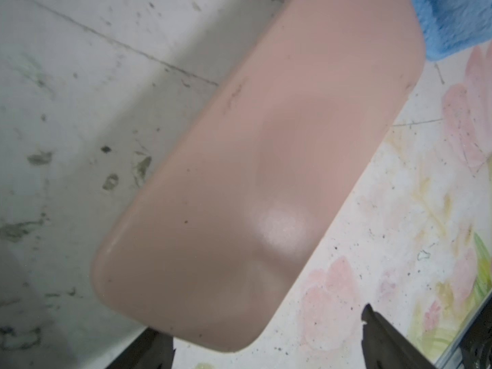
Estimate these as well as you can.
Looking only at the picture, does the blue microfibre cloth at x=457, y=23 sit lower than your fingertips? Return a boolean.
false

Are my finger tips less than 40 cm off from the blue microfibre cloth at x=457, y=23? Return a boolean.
true

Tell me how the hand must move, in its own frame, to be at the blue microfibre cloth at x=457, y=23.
right by 9.7 cm, up by 11.1 cm, forward by 8.0 cm

